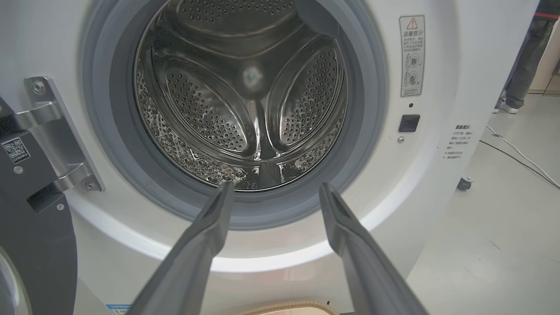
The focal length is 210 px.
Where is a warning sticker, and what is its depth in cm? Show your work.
Pixel: (413, 35)
Endpoints: (412, 16), (413, 95)
Apparent size = √((413 − 412)² + (95 − 16)²) = 79 px
Actual size ≈ 7.6 cm
Distance from the camera = focal length × actual size ÷ apparent size = 210 × 7.6 ÷ 79 = 20.2 cm
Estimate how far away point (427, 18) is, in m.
0.193
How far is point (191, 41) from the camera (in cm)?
45.9
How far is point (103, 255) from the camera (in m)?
0.285
